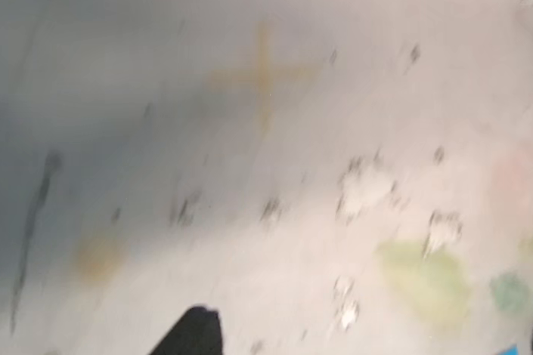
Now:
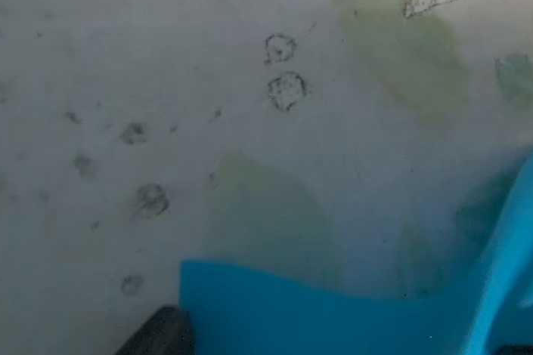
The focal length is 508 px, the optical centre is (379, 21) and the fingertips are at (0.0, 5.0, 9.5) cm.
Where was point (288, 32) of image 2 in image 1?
[348, 275]
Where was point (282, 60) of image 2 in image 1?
[344, 294]
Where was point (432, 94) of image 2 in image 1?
[444, 309]
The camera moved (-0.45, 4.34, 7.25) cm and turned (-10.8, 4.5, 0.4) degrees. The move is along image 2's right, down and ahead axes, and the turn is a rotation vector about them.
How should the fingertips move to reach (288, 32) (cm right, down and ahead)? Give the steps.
Match in image 1: (348, 275)
Lens distortion: small, but non-square pixels can throw off triangulation
Depth by eye ≈ 10.5 cm
Right of the camera = (x - centre x) * depth / focal length = (288 - 379) * 10.5 / 508 = -1.9 cm
Down from the camera = (y - centre y) * depth / focal length = (32 - 21) * 10.5 / 508 = 0.2 cm
From the fingertips = (right, down, depth) - fingertips = (-1.9, 0.2, 10.5) - (0.0, 5.0, 9.5) = (-1.9, -4.8, 1.0) cm
Between the fingers? no
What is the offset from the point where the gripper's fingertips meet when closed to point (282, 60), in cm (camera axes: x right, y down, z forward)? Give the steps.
Match in image 1: (344, 294)
Lens distortion: small, but non-square pixels can throw off triangulation
Depth by eye ≈ 10.5 cm
Right of the camera = (x - centre x) * depth / focal length = (282 - 379) * 10.5 / 508 = -2.0 cm
Down from the camera = (y - centre y) * depth / focal length = (60 - 21) * 10.5 / 508 = 0.8 cm
From the fingertips = (right, down, depth) - fingertips = (-2.0, 0.8, 10.5) - (0.0, 5.0, 9.5) = (-2.0, -4.2, 1.0) cm
Between the fingers? no
